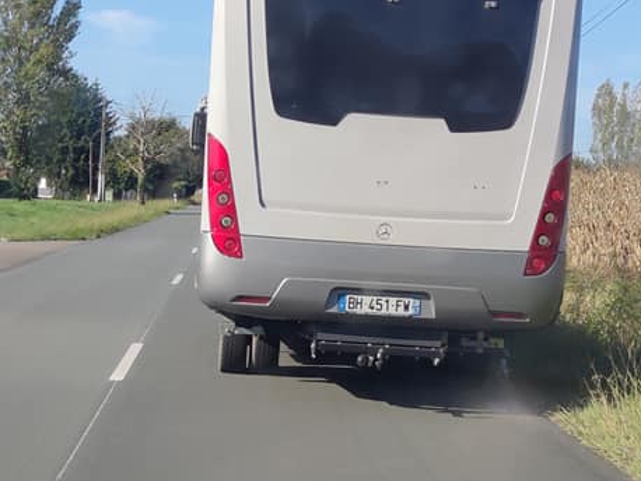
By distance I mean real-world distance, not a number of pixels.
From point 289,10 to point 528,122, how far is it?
5.94 ft

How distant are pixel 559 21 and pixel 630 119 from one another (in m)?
43.5

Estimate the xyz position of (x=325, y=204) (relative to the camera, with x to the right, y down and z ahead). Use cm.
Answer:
(3, -24, 882)

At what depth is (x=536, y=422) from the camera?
9.50 m

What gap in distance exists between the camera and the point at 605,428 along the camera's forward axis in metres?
8.93

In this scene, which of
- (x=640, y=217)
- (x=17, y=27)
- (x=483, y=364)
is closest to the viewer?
(x=483, y=364)

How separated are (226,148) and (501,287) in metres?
2.12

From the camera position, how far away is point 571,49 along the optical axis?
29.4ft

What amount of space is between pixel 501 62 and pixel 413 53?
23.8 inches

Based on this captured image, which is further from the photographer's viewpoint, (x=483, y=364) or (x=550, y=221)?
(x=483, y=364)

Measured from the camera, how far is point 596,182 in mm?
24853

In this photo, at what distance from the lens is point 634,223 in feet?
69.0

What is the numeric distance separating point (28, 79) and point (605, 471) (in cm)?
6076

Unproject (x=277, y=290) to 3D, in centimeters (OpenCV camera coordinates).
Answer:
(-30, 34, 887)

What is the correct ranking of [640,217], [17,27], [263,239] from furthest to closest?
1. [17,27]
2. [640,217]
3. [263,239]

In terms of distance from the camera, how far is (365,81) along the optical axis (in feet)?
29.1

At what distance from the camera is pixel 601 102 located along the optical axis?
5246cm

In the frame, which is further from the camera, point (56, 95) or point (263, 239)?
point (56, 95)

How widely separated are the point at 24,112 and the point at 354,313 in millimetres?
59887

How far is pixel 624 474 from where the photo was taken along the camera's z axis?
310 inches

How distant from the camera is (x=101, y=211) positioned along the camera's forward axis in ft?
169

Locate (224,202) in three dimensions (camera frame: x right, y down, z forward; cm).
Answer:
(-66, -27, 883)

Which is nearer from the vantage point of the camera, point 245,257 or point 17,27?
point 245,257
